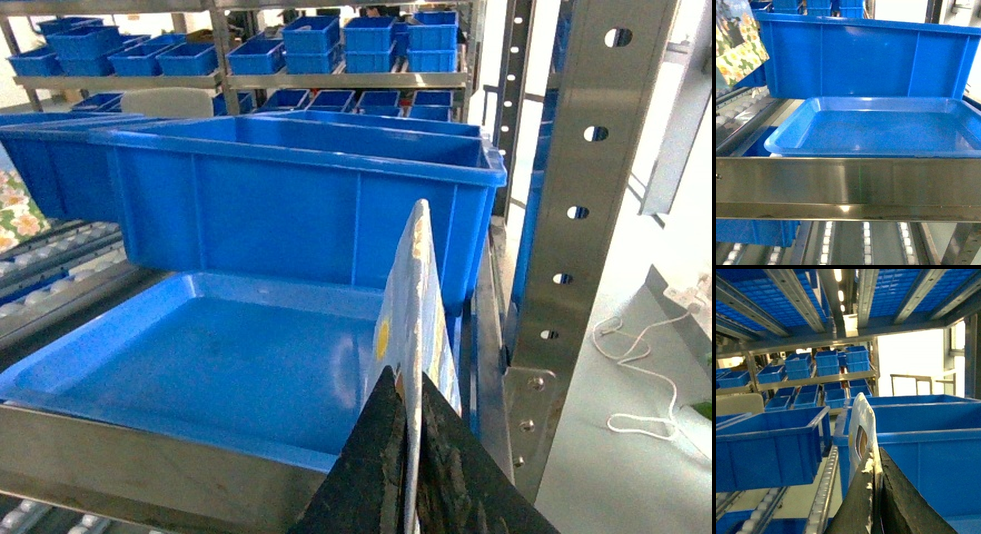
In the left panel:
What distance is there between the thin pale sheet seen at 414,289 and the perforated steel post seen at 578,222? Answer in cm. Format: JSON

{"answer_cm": 22.6}

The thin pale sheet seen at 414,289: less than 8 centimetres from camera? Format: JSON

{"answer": false}

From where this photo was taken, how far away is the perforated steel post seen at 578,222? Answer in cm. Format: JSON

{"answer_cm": 29.0}

